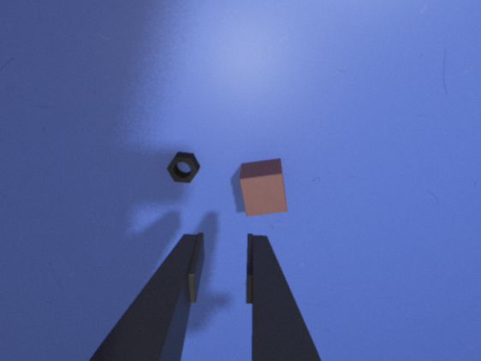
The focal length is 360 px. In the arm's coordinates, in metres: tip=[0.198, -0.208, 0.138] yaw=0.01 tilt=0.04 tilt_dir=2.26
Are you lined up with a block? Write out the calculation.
Block: at (263, 187)
Where the gripper would land: (241, 154)
Gap right in the image ≈ 0.017 m
Gap up in the image ≈ -0.013 m
Image right, in the arm's axes = (cos(yaw), sin(yaw)) = (cos(0.01), sin(0.01)) = (1.000, 0.010)
Image up, in the arm's axes = (-sin(yaw), cos(yaw)) = (-0.010, 1.000)
Move = gap right * image right + gap up * image up = 0.017 * (1.000, 0.010) + (-0.013) * (-0.010, 1.000) = (0.017, -0.013) m
New position = tip + move = (0.198, -0.208) + (0.017, -0.013) = (0.215, -0.221) m
Length of the move = sqrt(0.017^2 + (-0.013)^2) = 0.021 m
Lined up (within 0.02 m)? 0.021 >= 0.02, so no
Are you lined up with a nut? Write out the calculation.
Nut: at (181, 174)
Where the gripper would land: (241, 154)
Gap right in the image ≈ -0.042 m
Gap up in the image ≈ -0.016 m
Image right, in the arm's axes = (cos(yaw), sin(yaw)) = (cos(0.01), sin(0.01)) = (1.000, 0.010)
Image up, in the arm's axes = (-sin(yaw), cos(yaw)) = (-0.010, 1.000)
Move = gap right * image right + gap up * image up = -0.042 * (1.000, 0.010) + (-0.016) * (-0.010, 1.000) = (-0.042, -0.016) m
New position = tip + move = (0.198, -0.208) + (-0.042, -0.016) = (0.156, -0.224) m
Length of the move = sqrt((-0.042)^2 + (-0.016)^2) = 0.045 m
Lined up (within 0.02 m)? 0.045 >= 0.02, so no
